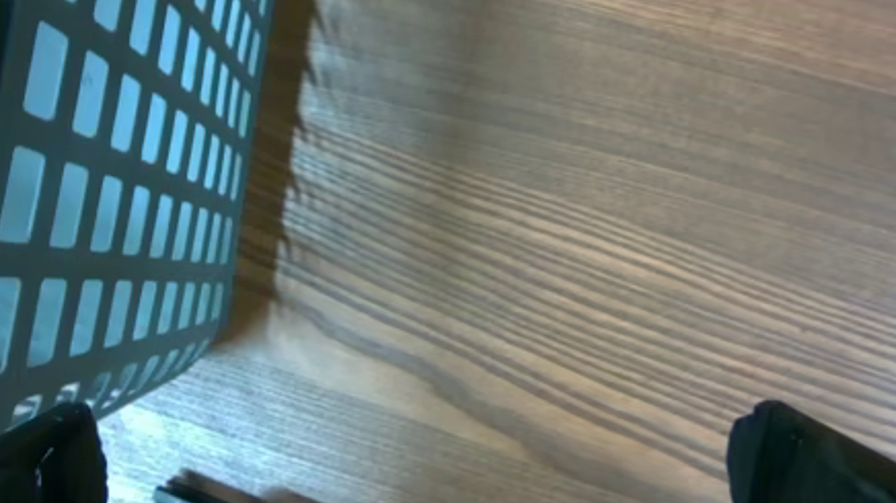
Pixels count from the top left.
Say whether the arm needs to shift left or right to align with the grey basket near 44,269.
left

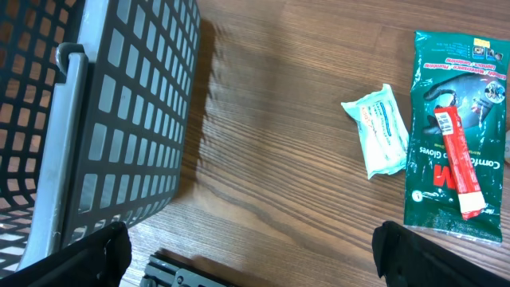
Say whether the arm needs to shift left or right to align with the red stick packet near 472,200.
right

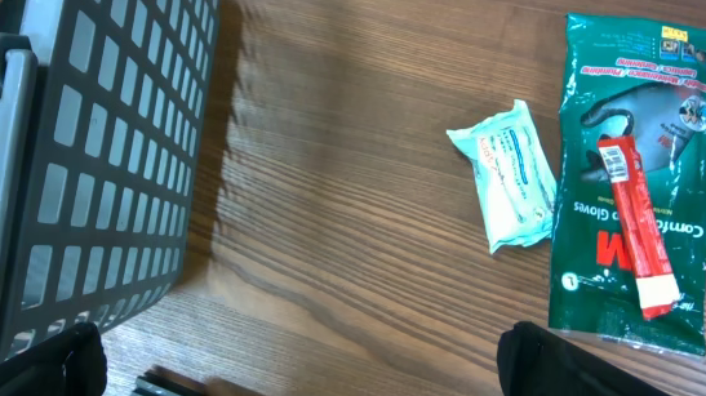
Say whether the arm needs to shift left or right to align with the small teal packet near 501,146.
right

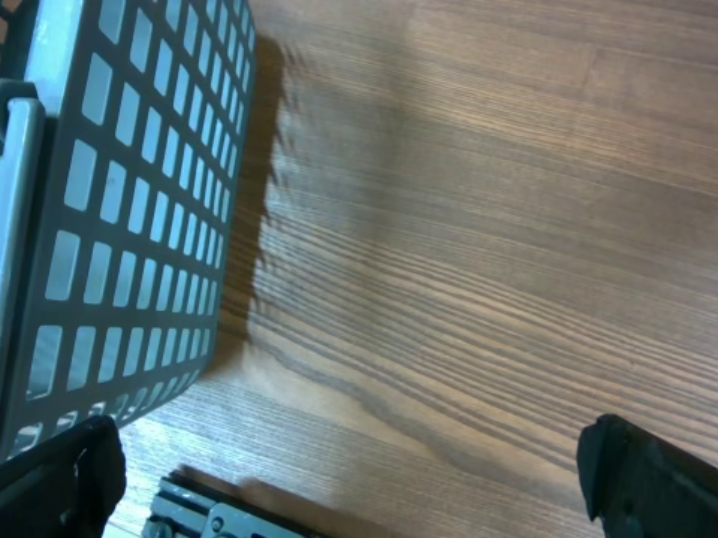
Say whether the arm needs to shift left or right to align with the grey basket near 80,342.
left

